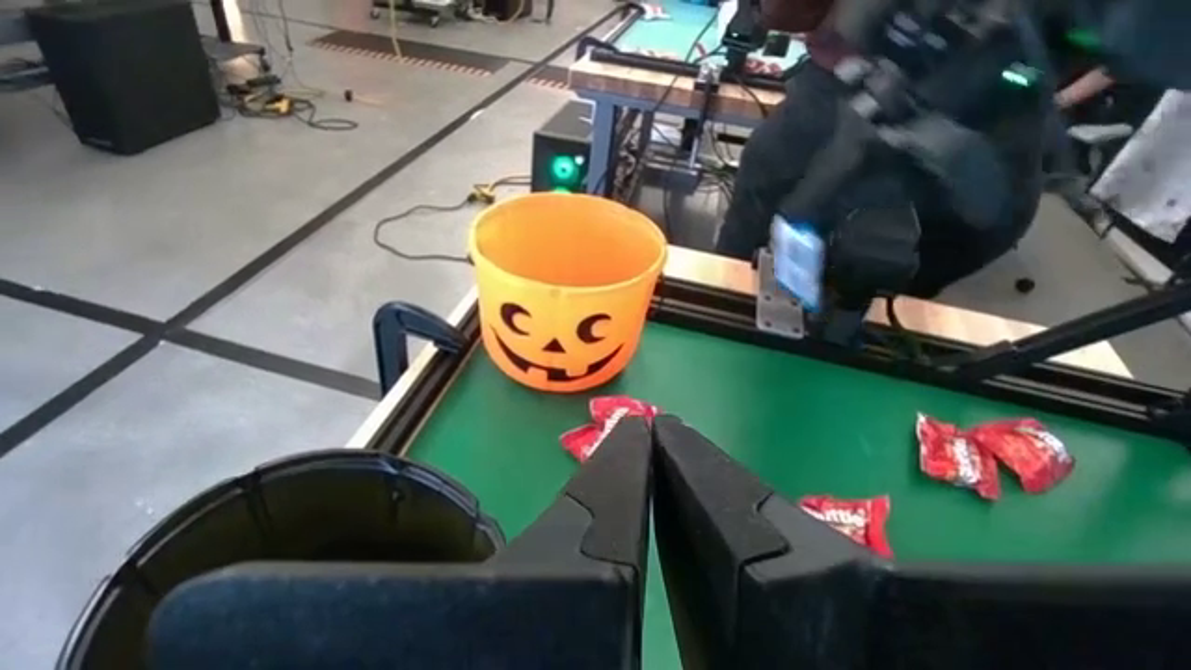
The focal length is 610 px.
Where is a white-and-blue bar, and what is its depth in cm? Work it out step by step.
Position in the image: (799, 263)
Endpoints: (773, 264), (823, 264)
Size in pixels = 823 - 773 = 50 px
True size: about 3.4 cm
Distance = focal length * true size / size in pixels = 610 * 3.4 / 50 = 41.5 cm
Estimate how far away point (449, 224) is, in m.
2.607
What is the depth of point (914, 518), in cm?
49.5
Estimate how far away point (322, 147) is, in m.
3.103
